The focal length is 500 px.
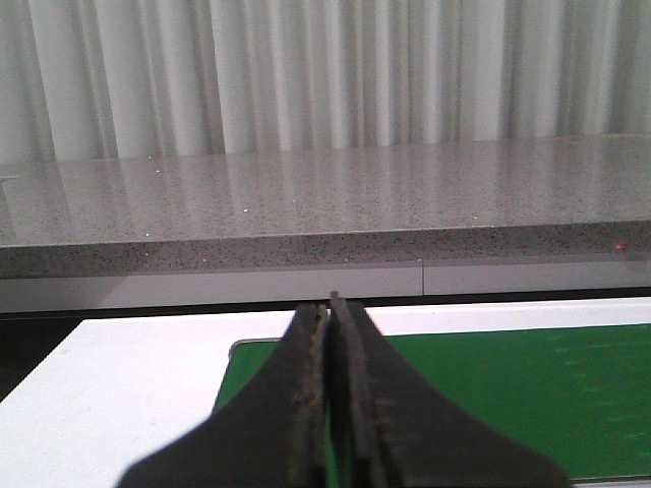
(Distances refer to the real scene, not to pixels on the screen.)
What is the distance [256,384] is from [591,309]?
57.4 cm

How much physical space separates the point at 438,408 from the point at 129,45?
1209 mm

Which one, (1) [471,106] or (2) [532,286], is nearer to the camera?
(2) [532,286]

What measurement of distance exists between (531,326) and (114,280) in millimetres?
482

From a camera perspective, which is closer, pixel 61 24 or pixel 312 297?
pixel 312 297

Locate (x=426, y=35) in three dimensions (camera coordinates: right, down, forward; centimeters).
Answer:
(21.5, -39.8, 107.3)

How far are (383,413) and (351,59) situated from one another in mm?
1115

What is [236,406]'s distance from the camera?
0.243 feet

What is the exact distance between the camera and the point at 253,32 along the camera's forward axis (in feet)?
3.607

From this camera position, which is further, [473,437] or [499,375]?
[499,375]

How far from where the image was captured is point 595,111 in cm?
111.9

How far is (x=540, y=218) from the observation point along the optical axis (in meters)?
0.575

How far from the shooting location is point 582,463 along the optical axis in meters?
0.265

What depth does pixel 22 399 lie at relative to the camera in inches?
18.30

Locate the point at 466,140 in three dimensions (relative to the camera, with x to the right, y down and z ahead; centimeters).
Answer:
(32.4, -18.6, 115.7)

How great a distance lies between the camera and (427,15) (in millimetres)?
1061

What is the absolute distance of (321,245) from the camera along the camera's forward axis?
0.577m

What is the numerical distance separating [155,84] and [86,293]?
2.199 ft

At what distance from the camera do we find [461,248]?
57.2cm

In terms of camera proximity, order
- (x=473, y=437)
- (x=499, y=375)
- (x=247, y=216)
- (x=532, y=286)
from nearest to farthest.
(x=473, y=437), (x=499, y=375), (x=532, y=286), (x=247, y=216)

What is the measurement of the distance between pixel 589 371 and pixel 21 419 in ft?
1.506

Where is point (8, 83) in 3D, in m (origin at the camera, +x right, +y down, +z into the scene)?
(-0.725, -0.314, 1.147)

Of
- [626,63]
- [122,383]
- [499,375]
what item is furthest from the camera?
[626,63]
